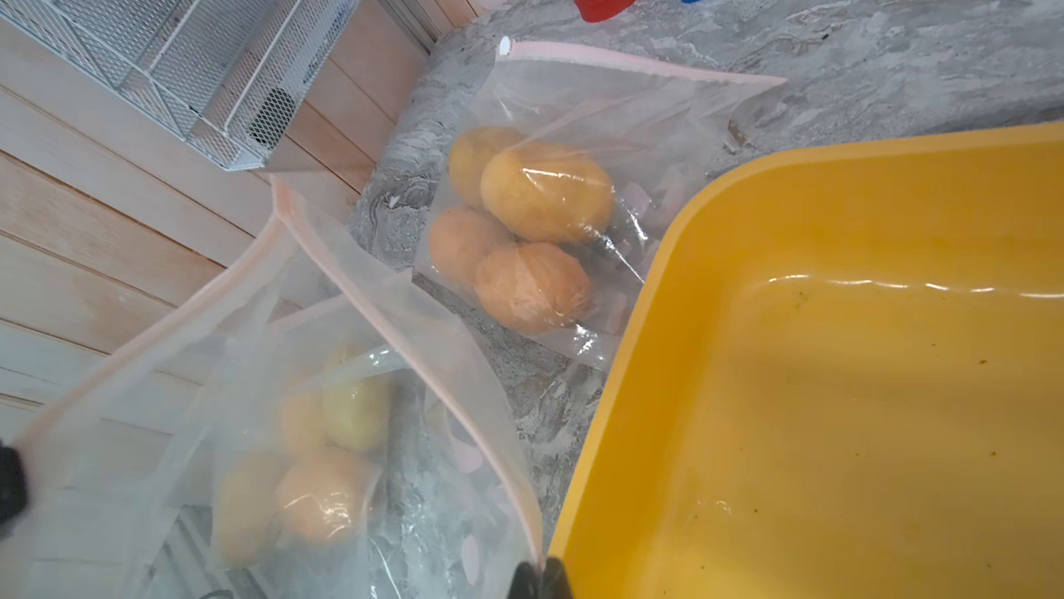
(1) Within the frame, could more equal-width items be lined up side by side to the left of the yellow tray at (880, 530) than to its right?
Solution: Yes
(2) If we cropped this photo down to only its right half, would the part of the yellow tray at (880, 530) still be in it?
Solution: Yes
